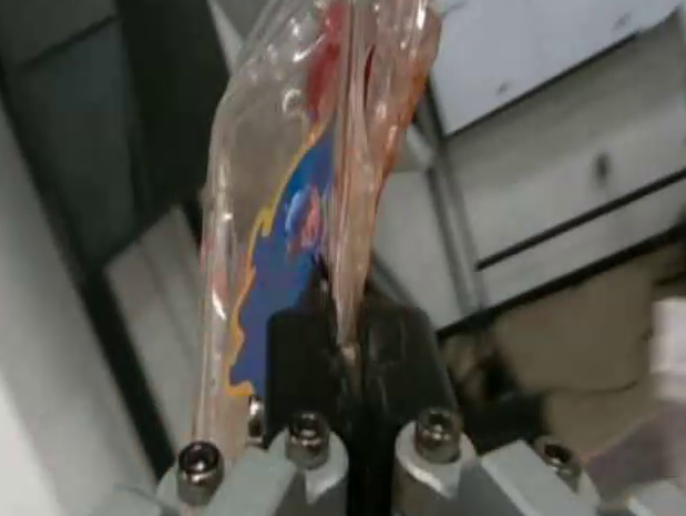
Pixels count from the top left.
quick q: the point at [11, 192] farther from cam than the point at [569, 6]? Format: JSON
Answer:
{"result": false}
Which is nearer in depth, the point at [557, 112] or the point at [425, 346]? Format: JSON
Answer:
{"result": "point at [425, 346]"}
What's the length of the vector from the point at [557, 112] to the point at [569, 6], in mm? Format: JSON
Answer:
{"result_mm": 343}
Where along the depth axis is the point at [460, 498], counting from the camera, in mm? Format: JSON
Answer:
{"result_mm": 84}
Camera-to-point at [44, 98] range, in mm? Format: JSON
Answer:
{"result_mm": 663}
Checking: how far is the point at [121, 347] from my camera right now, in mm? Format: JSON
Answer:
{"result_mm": 746}
